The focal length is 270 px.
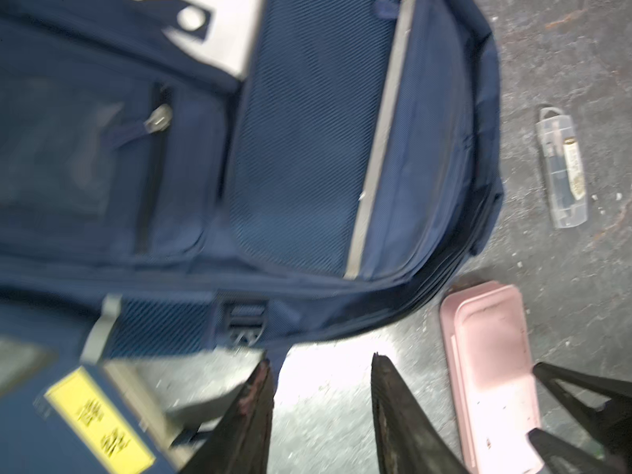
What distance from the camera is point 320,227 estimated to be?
8.05 inches

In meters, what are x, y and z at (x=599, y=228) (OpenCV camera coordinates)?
(0.387, -0.011, 0.348)

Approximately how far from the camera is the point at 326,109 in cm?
20.6

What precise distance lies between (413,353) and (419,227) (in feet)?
0.48

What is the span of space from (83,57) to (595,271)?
1.890 feet

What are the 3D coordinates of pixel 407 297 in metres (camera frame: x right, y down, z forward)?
(0.083, 0.050, 0.239)

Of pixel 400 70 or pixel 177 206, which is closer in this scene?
pixel 177 206

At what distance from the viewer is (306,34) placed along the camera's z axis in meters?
0.20

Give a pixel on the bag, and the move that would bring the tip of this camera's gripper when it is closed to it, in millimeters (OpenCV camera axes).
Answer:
(294, 164), offset (-18, -99, 104)

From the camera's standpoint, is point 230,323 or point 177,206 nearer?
point 177,206

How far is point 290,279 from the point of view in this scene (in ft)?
0.68

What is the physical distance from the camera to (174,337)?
0.666ft

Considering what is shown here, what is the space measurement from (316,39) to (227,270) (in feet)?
0.59

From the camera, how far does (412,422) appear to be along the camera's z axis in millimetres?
62

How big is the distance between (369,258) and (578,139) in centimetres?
35.8

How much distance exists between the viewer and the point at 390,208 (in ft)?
0.70

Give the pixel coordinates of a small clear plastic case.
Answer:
[561,164]

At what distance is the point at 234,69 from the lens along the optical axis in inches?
7.58
